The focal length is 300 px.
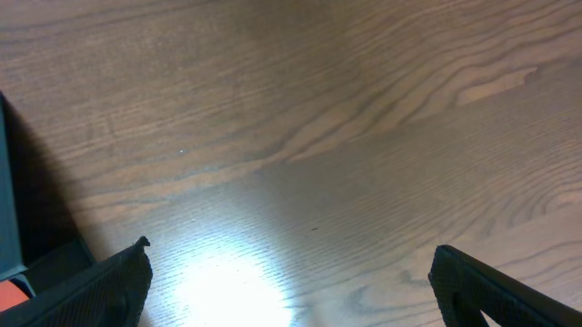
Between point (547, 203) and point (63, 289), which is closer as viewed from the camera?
point (63, 289)

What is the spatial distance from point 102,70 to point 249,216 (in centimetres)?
22.3

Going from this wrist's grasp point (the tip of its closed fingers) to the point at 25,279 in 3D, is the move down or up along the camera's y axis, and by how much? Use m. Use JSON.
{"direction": "down", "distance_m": 0.061}

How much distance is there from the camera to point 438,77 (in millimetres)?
362

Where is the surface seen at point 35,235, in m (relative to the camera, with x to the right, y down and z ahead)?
(-0.271, 0.079, 0.313)

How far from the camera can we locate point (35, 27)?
0.970ft

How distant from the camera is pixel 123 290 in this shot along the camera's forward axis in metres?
0.081

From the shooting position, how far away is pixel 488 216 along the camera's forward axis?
0.390 m

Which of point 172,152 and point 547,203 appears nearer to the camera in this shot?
point 172,152

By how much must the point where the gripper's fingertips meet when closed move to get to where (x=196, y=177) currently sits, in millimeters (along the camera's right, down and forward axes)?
(-103, -18, 237)

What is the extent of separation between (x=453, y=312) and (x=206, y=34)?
32.8 cm

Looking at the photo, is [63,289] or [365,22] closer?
[63,289]

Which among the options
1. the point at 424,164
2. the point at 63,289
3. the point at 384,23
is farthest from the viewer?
the point at 424,164

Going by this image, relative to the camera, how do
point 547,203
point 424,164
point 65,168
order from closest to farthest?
point 65,168, point 424,164, point 547,203

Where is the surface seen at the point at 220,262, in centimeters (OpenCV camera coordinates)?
(-7.9, 11.7, 34.4)

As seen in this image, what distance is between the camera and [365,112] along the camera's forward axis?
35.3 centimetres

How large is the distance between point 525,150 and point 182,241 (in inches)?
17.79

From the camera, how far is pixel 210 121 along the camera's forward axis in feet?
1.078

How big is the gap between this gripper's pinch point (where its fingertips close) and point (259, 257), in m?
0.269

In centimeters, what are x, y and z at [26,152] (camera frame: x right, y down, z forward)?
(-27.3, -1.1, 30.5)

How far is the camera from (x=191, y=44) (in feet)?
1.044

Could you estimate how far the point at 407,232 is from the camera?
37.5 cm

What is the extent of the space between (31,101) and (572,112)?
654 mm

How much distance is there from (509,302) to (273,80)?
0.997 ft

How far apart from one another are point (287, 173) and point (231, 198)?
7.1cm

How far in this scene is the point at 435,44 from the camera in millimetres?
358

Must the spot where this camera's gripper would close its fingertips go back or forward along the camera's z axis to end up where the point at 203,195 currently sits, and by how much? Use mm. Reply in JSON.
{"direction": "forward", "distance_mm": 240}
